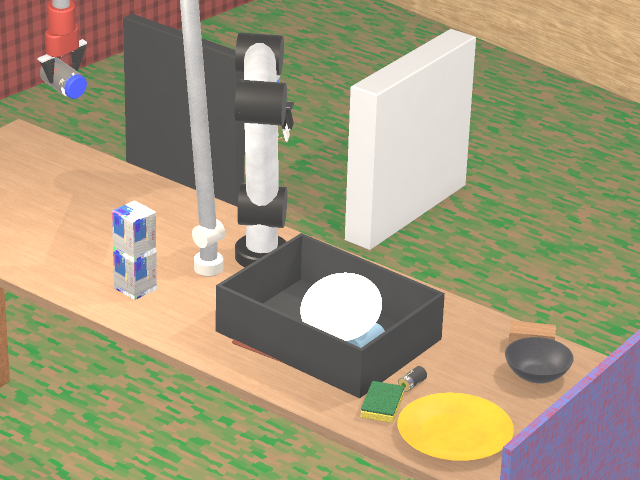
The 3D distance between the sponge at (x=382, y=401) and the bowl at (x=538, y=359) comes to 0.40m.
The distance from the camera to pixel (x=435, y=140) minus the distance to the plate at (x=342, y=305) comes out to 2.04m.
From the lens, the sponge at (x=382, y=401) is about 4.33m away.
